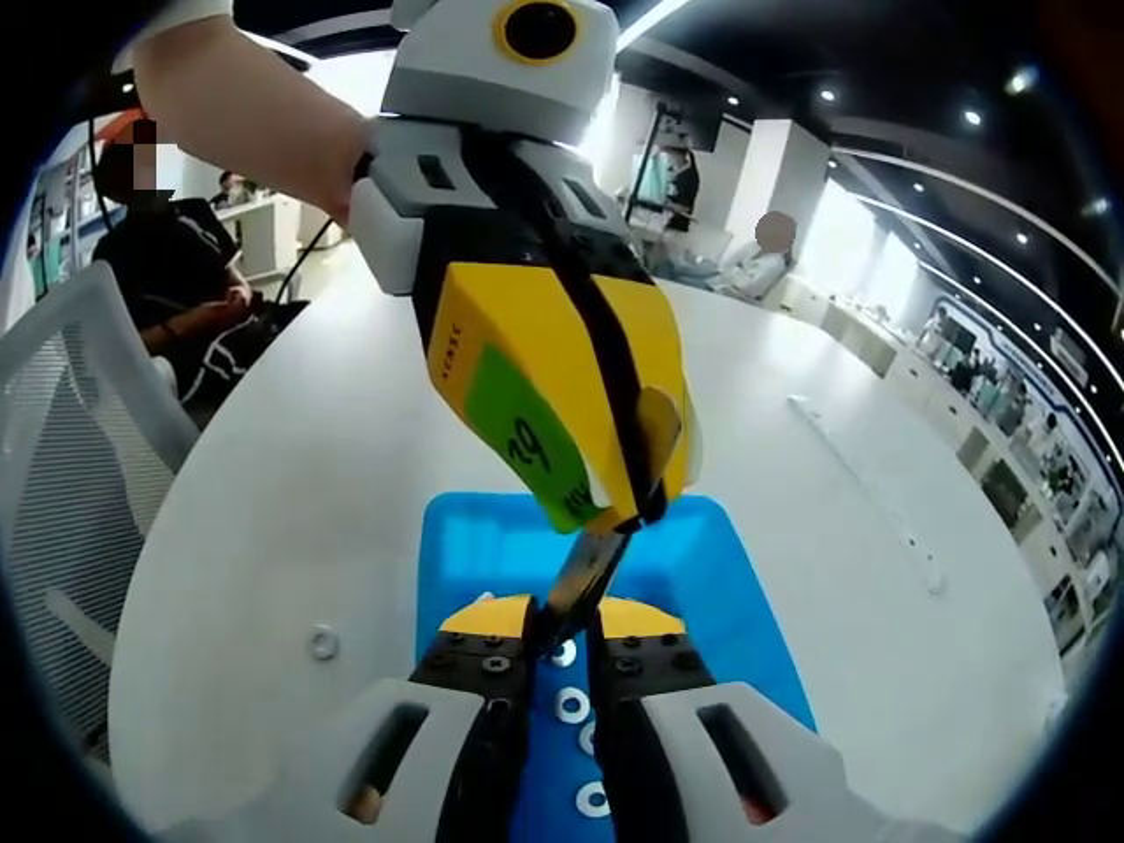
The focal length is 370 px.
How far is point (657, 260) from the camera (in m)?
2.051
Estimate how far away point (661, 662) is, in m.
0.072
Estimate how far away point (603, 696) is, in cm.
6.5
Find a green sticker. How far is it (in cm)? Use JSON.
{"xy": [510, 413], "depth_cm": 5.9}
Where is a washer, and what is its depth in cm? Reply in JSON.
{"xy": [571, 694], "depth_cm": 11.4}
